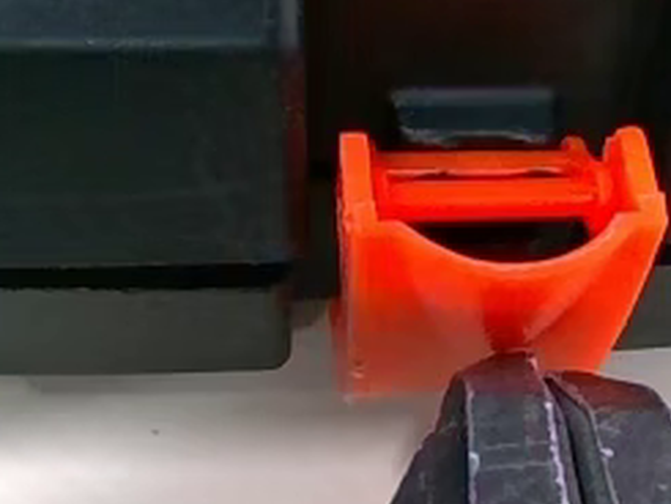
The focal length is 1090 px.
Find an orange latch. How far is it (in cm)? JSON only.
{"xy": [420, 313], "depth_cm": 9.3}
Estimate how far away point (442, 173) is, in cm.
9.6
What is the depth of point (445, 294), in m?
0.090
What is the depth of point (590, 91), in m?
0.100
